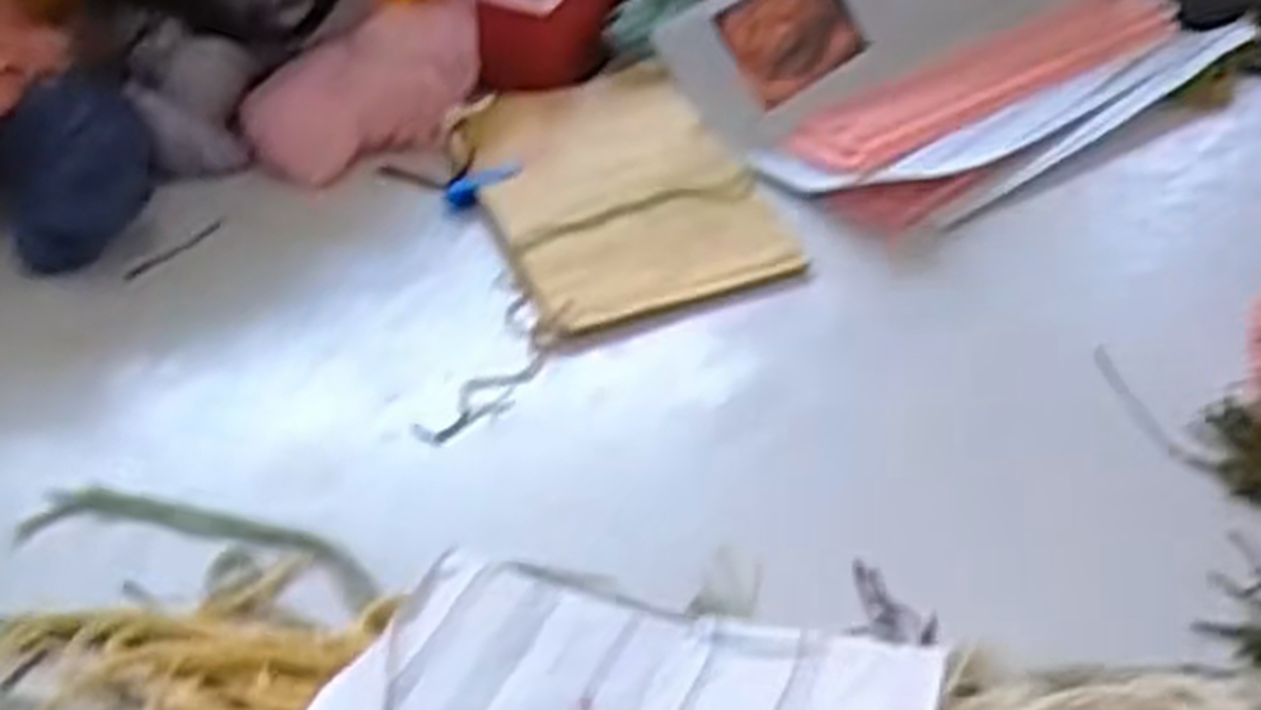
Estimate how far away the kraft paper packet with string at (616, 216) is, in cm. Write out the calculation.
Edge pixels: (499, 242), (750, 172)
Real span ≈ 15.0 cm
Apparent span = √((750 - 499)² + (242 - 172)²) = 261 px
Focal length ≈ 1310 px
Distance = focal length · real span / apparent span = 1310 · 15.0 / 261 = 75.3 cm
